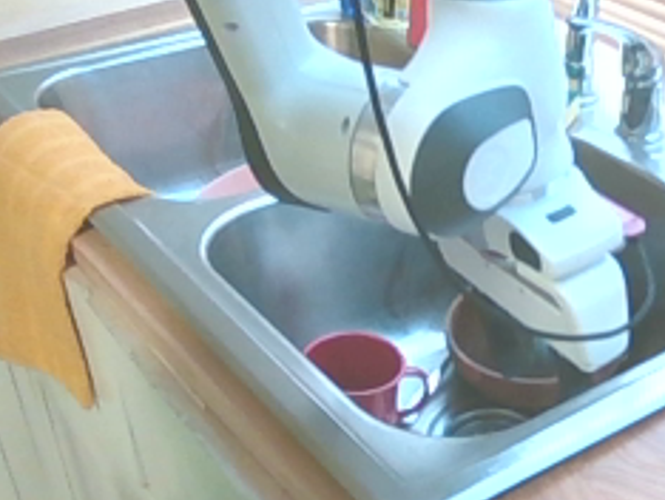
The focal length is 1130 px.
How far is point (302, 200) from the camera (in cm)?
70.0
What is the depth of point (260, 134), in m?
0.68
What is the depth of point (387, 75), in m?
0.66
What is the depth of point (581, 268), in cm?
73.8
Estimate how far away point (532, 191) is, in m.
0.74
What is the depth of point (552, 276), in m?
0.74
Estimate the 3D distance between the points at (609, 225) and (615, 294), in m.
0.05
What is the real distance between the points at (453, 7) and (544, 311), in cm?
22.4
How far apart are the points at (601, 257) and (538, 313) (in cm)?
7.7
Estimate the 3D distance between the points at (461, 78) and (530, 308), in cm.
21.2
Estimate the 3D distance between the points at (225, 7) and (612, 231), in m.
0.28
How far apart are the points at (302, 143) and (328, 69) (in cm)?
5.0
